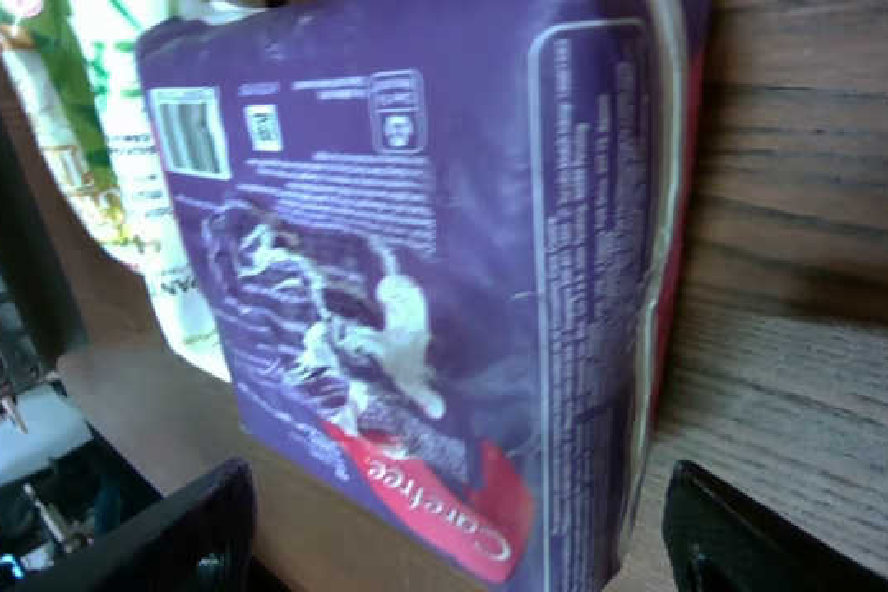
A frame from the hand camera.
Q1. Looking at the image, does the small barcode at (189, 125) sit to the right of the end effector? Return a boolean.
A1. False

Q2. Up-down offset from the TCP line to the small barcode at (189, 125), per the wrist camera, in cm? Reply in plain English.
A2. Estimate: 5.6cm up.

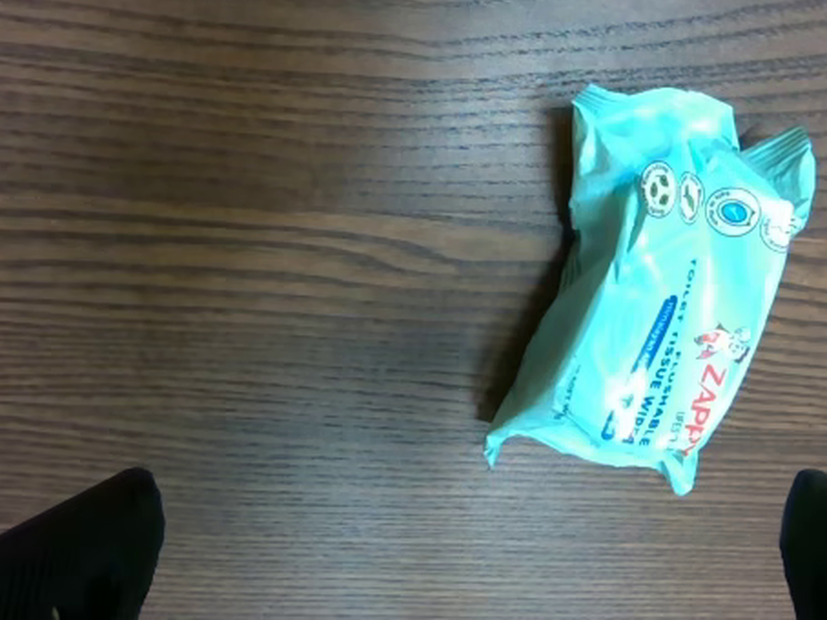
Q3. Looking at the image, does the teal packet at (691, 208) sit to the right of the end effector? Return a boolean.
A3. True

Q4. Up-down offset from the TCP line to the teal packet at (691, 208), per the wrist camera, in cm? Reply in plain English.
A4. Estimate: 2.3cm up.

